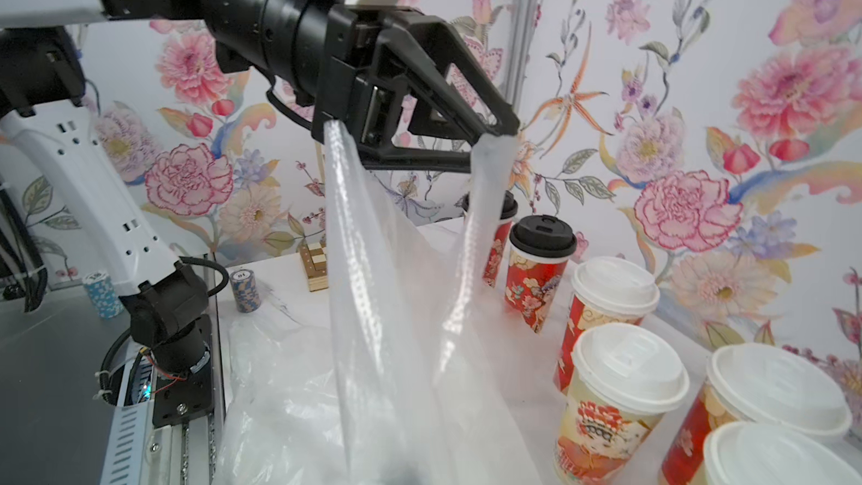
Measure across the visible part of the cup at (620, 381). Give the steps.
True span ~ 15.9 cm
Edge pixels: (555, 453), (660, 338)
Span in pixels = sqrt((660 - 555)**2 + (453 - 338)**2) = 156 px
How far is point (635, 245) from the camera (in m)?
0.713
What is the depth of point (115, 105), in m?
0.613
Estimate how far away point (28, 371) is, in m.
0.536
